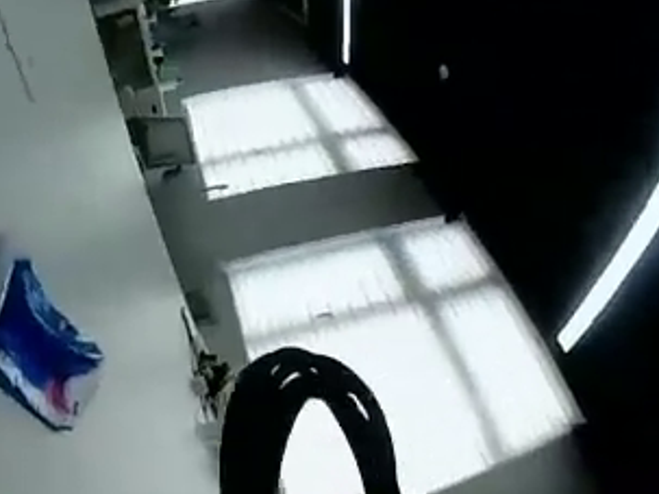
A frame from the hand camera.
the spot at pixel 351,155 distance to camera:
13 ft
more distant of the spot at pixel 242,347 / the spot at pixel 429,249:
the spot at pixel 429,249
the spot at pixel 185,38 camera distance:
18 ft
